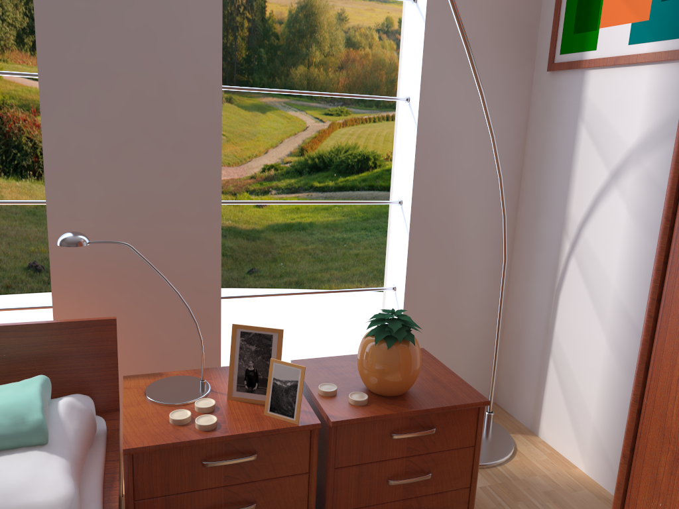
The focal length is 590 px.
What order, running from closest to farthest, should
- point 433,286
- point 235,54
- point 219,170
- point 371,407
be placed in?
point 371,407
point 219,170
point 433,286
point 235,54

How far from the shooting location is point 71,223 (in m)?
1.76

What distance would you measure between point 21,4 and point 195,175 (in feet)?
7.68

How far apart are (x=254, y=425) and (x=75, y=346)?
23.5 inches

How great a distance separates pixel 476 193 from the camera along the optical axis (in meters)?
2.21

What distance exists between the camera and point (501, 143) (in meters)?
2.20

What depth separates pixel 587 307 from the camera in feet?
6.43

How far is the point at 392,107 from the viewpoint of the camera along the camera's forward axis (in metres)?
3.85

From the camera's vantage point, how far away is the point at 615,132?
5.99 ft

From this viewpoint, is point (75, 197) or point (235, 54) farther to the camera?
point (235, 54)

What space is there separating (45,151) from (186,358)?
781 mm

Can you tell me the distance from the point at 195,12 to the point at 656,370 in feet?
5.04

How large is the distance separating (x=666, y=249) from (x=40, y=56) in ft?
5.39

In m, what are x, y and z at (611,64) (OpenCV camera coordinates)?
(0.84, -0.58, 1.81)

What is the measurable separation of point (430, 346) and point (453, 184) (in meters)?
0.64

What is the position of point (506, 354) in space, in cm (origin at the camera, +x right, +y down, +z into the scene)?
(68, 41, 239)

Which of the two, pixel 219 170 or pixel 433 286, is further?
pixel 433 286

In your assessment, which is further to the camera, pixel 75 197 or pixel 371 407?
pixel 75 197

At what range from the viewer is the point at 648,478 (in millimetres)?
1184

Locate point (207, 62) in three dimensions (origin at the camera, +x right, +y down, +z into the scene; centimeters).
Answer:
(-40, -58, 179)

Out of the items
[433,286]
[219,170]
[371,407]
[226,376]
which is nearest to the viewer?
[371,407]

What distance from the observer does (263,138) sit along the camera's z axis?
12.6 ft

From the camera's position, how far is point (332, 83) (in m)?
3.80
